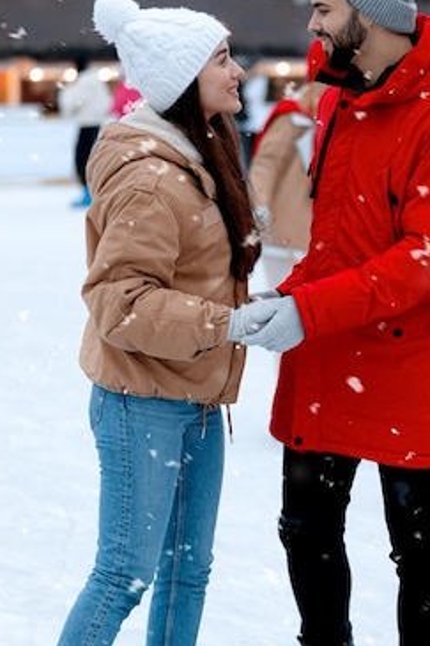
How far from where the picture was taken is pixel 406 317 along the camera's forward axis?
272 centimetres

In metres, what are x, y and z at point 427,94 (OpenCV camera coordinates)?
(0.39, -0.42, 2.68)

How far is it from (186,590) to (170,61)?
40.6 inches

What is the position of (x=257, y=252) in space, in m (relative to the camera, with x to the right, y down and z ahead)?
(0.08, -0.14, 2.79)

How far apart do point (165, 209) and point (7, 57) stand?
41.6 metres

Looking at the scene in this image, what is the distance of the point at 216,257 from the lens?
2670 mm

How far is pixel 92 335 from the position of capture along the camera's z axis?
272 cm

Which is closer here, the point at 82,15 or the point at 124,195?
the point at 124,195

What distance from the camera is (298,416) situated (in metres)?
2.83

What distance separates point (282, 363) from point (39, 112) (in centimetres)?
3144

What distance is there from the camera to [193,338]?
250 centimetres

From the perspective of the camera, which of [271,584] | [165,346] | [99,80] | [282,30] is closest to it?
[165,346]

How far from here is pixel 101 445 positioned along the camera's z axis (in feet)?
8.84

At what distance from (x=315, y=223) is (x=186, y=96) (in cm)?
38

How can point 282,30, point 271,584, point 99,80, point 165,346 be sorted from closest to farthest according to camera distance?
point 165,346 → point 271,584 → point 99,80 → point 282,30

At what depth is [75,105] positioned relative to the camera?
47.2ft

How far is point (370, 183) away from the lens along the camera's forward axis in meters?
2.73

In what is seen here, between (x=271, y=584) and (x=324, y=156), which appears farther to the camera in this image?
(x=271, y=584)

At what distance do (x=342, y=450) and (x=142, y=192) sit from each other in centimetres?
65

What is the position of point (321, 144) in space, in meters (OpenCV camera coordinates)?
(0.21, -0.36, 2.89)

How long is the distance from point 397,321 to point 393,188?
0.25m

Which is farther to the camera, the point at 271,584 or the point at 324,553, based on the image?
the point at 271,584

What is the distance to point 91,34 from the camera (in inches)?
1768
